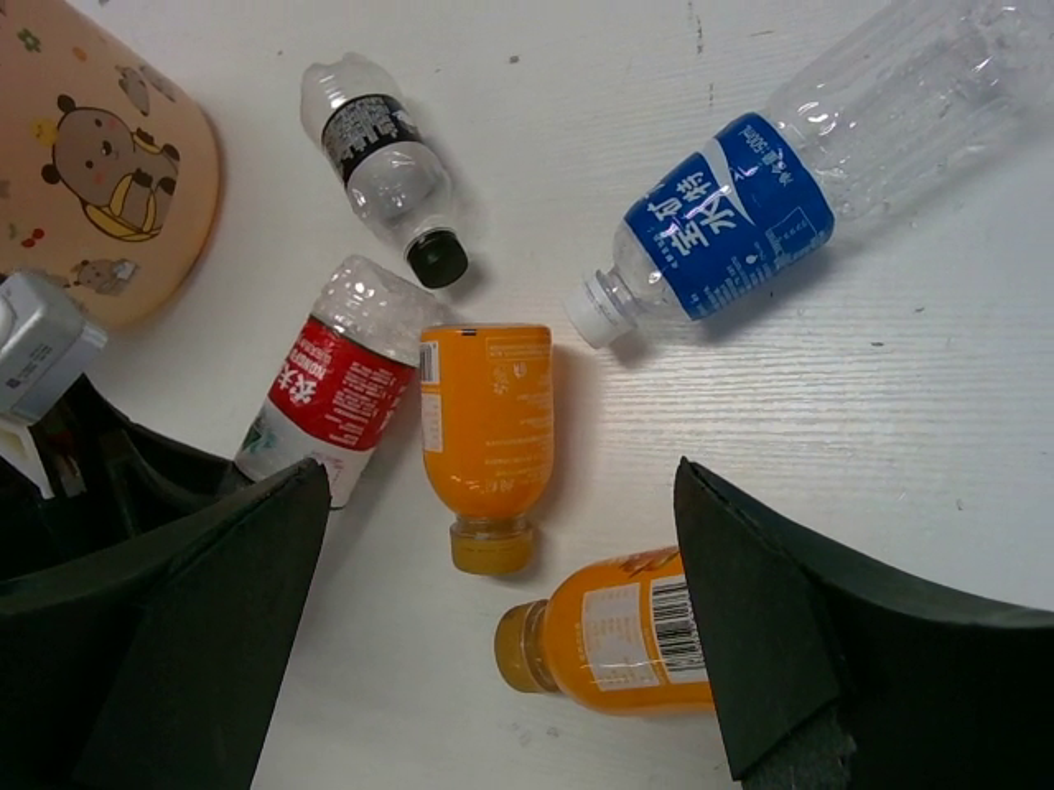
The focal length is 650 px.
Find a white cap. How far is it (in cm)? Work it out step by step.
Location: (595, 313)
Edges: (578, 287), (614, 338)
Apparent size = sqrt((614 - 578)^2 + (338 - 287)^2) = 62 px
Real size: about 2.9 cm
Depth = focal length * real size / apparent size = 650 * 2.9 / 62 = 30.4 cm
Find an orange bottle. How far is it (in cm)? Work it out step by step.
Location: (613, 642)
Edges: (581, 571), (611, 712)
Apparent size = sqrt((611 - 581)^2 + (712 - 571)^2) = 144 px
Real size: about 5.5 cm
Depth = focal length * real size / apparent size = 650 * 5.5 / 144 = 24.8 cm
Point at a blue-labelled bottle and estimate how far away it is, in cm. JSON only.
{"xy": [931, 81], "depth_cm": 28.3}
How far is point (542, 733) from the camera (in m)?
0.314
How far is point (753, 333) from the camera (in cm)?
30.4
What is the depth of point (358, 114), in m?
0.361
